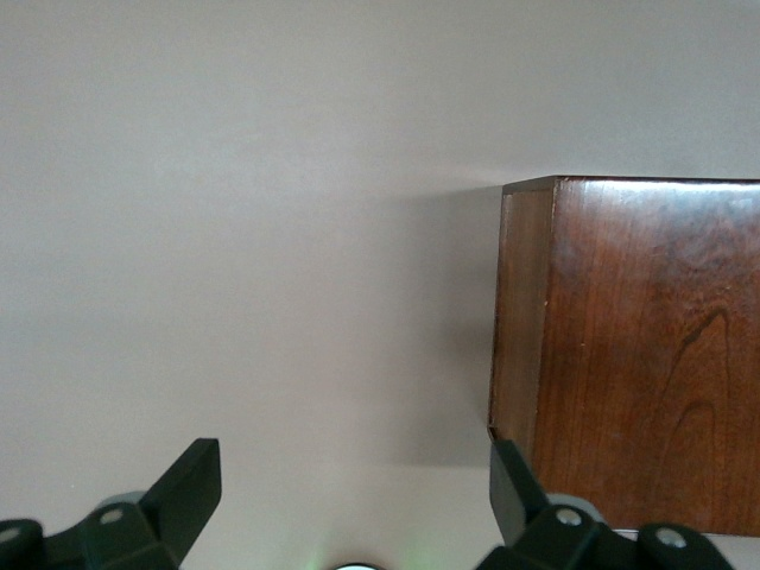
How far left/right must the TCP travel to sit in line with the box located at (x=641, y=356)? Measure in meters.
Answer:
right by 0.249 meters
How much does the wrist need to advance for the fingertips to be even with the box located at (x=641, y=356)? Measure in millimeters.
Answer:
258 millimeters
